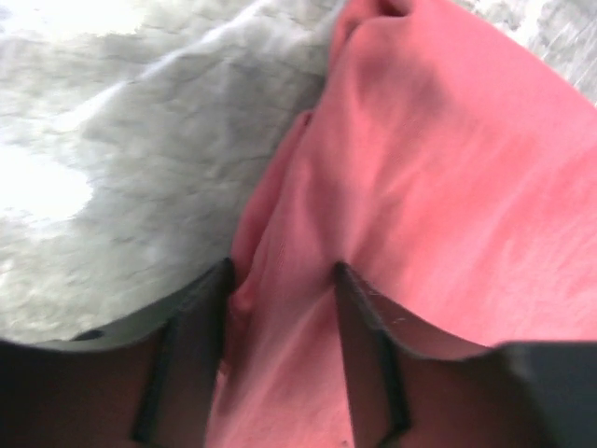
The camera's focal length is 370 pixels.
The difference in camera distance, the spot at pixel x=476, y=275 minus the spot at pixel x=439, y=154, is 3.3 centimetres.
The difference in camera distance, the spot at pixel x=565, y=214 minus the spot at pixel x=552, y=73, is 3.1 centimetres.
The camera is separated from the spot at pixel x=581, y=154 by 17.4 centimetres.
